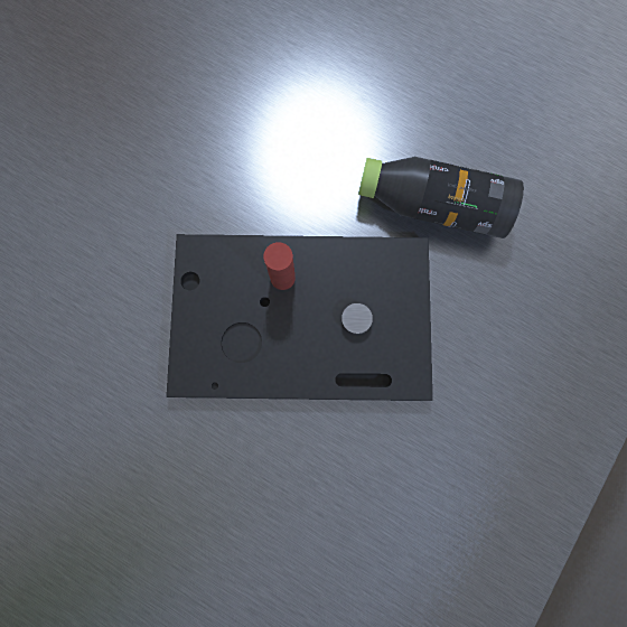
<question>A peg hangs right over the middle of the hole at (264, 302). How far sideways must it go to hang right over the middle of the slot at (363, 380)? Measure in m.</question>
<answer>0.098</answer>
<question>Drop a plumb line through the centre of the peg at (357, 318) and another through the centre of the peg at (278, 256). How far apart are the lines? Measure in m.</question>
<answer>0.067</answer>
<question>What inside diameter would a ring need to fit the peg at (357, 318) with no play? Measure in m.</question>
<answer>0.024</answer>
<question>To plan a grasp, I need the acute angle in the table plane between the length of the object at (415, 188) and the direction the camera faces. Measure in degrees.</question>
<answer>78</answer>
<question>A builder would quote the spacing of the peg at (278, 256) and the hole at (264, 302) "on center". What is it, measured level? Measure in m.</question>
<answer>0.024</answer>
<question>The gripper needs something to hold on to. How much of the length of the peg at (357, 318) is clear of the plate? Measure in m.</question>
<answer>0.009</answer>
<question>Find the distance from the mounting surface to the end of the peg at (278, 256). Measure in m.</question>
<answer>0.060</answer>
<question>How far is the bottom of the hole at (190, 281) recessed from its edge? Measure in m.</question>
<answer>0.008</answer>
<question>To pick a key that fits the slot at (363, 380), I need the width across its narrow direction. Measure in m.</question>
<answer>0.010</answer>
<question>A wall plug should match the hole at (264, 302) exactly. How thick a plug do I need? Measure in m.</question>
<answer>0.008</answer>
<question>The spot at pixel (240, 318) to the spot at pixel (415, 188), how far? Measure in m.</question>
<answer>0.168</answer>
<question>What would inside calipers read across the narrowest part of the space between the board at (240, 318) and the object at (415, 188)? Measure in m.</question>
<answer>0.012</answer>
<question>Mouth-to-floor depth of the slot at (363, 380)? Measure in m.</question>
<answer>0.013</answer>
